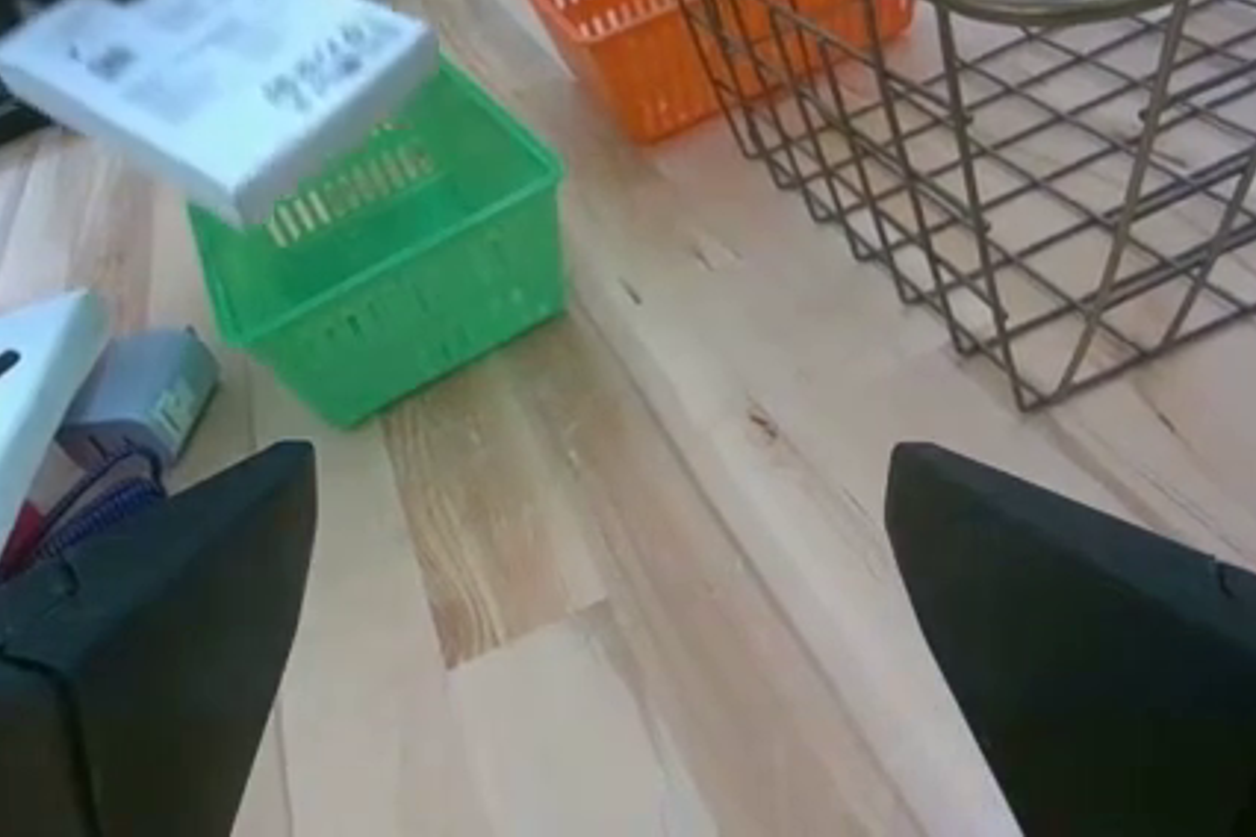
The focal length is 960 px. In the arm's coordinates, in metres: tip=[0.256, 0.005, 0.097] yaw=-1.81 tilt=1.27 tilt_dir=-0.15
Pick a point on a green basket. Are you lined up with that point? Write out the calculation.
Green basket: at (396, 272)
Going straight down, the gripper lands: below the image
Gap right in the image ≈ -0.066 m
Gap up in the image ≈ 0.152 m
Image right, in the arm's axes = (cos(yaw), sin(yaw)) = (cos(-1.81), sin(-1.81)) = (-0.237, -0.972)
Image up, in the arm's axes = (-sin(yaw), cos(yaw)) = (0.972, -0.237)
Move = gap right * image right + gap up * image up = -0.066 * (-0.237, -0.972) + 0.152 * (0.972, -0.237) = (0.163, 0.028) m
Goal = tip + move = (0.256, 0.005) + (0.163, 0.028) = (0.419, 0.033) m
Length of the move = sqrt(0.163^2 + 0.028^2) = 0.165 m
Lined up (within 0.02 m)? 0.165 >= 0.02, so no
